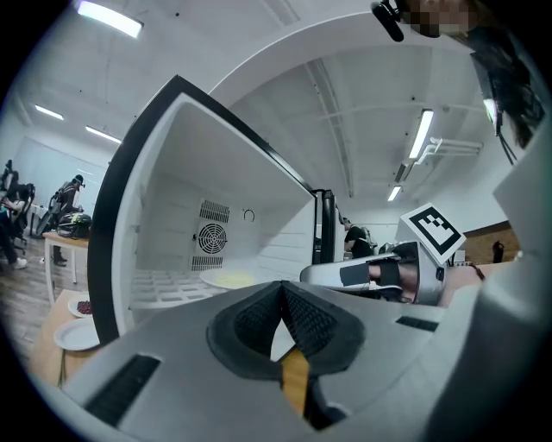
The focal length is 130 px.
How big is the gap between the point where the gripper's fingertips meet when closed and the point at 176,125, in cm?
21.7

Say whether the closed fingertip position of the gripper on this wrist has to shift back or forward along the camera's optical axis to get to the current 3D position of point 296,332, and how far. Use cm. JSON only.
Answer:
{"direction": "back", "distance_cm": 2.8}

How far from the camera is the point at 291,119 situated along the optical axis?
2.140 m

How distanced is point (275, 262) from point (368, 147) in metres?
3.434

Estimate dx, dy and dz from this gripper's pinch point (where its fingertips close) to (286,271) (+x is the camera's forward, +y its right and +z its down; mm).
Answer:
(255, 21, 97)

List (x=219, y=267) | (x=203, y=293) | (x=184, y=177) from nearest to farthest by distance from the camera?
(x=203, y=293) < (x=184, y=177) < (x=219, y=267)

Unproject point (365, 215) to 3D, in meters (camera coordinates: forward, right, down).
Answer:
(4.424, 3.374, -0.179)

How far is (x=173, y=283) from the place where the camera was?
0.557 feet

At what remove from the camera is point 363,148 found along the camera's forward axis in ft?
8.105

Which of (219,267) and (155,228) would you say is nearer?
(155,228)

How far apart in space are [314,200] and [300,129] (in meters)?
2.705

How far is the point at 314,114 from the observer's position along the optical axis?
1.952 m

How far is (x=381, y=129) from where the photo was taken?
1.861 metres

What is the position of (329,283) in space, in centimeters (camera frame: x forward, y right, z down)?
(11.4, 5.1, 6.2)

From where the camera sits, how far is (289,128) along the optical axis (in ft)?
7.714

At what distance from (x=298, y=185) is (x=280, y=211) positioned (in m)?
0.135

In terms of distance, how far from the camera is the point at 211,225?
0.321m

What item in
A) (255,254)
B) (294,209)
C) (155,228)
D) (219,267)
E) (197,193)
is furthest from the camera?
(255,254)

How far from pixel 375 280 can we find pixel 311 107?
8.932 ft

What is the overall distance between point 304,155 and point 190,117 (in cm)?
345.3

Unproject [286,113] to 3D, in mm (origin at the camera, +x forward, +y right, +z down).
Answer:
(2022, 182, -1985)

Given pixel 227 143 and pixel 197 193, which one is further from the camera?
pixel 197 193

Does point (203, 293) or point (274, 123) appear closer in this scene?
point (203, 293)

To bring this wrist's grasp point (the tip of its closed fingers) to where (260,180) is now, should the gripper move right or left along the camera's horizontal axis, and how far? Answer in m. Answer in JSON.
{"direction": "left", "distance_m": 0.043}

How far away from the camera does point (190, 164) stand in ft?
0.679

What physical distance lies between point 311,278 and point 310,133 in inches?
119.69

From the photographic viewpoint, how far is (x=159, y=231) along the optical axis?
0.220 meters
